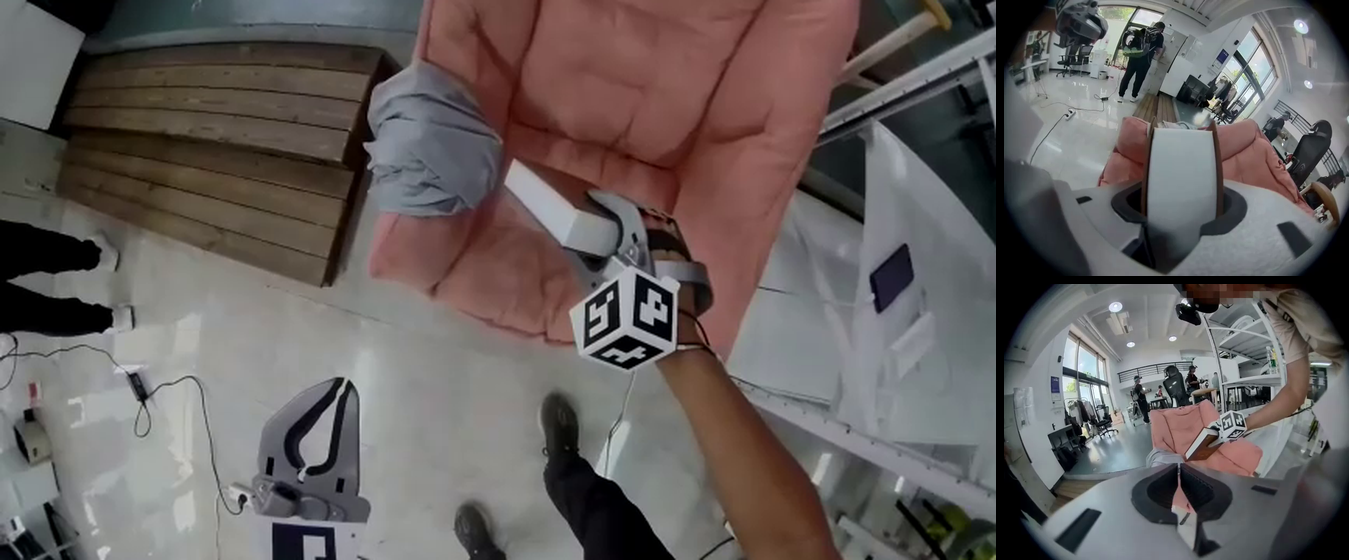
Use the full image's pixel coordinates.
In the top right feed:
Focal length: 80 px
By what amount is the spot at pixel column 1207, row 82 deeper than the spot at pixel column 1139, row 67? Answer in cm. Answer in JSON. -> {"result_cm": 128}
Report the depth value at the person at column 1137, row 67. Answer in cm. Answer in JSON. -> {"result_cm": 106}
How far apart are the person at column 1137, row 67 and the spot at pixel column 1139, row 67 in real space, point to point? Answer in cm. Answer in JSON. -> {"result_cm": 4}
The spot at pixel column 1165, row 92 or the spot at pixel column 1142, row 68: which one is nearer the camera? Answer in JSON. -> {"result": "spot at pixel column 1142, row 68"}
